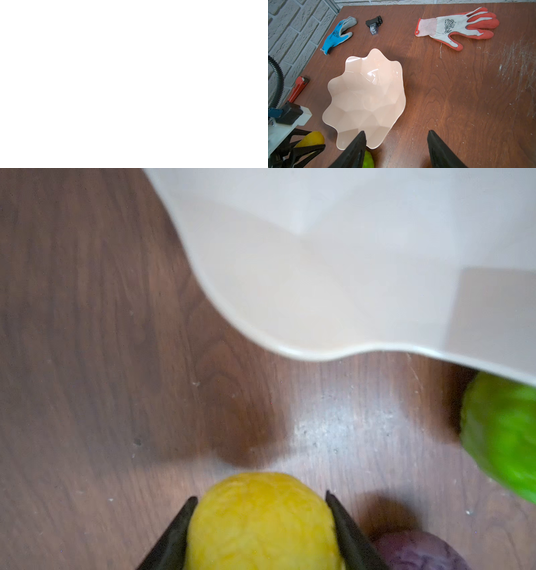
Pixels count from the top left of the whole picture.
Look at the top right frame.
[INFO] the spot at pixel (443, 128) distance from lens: 0.227 meters
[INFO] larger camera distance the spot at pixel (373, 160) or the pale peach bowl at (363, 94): the pale peach bowl at (363, 94)
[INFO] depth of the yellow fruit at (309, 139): 0.247 meters
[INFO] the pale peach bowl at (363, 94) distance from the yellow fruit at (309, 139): 0.171 meters
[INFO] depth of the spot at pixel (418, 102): 0.264 meters
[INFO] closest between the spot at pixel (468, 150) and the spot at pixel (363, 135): the spot at pixel (363, 135)
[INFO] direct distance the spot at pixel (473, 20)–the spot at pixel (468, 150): 0.316 meters
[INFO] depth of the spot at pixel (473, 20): 0.270 meters
